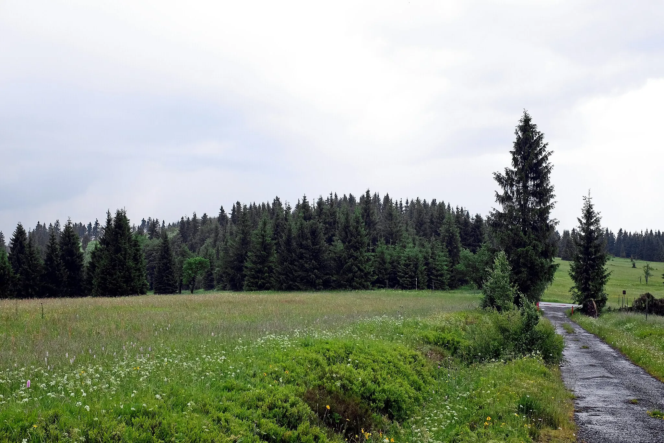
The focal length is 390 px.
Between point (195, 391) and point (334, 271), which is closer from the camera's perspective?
point (195, 391)

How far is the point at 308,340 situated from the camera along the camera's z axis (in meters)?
12.3

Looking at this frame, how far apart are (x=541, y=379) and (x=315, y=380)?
22.8 feet

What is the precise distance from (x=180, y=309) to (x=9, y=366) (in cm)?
1384

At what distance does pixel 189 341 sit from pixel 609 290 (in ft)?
269

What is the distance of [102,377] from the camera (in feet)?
25.0

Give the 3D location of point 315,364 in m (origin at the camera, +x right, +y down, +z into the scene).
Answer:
(-0.42, 3.78, 10.45)

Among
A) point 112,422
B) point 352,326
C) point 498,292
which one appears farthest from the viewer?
point 498,292

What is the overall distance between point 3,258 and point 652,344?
60982 millimetres

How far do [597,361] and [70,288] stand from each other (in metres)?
62.4

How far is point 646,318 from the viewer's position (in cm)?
2670

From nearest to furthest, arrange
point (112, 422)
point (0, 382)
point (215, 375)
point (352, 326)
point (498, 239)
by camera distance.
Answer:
point (112, 422), point (0, 382), point (215, 375), point (352, 326), point (498, 239)

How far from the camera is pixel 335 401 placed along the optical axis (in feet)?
30.6

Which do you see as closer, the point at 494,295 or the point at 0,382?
the point at 0,382

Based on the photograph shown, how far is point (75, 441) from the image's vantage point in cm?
538

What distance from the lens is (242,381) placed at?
27.9 ft

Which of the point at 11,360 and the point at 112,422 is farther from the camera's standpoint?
the point at 11,360

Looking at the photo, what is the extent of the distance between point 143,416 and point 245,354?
13.7 feet

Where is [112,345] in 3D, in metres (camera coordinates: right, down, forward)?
(-5.66, 3.18, 10.15)

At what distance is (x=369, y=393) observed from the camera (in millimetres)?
10227

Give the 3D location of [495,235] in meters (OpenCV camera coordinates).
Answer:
(12.95, 1.13, 31.17)

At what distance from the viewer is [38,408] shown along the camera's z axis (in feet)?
19.3

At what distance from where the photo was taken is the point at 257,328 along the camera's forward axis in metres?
14.8
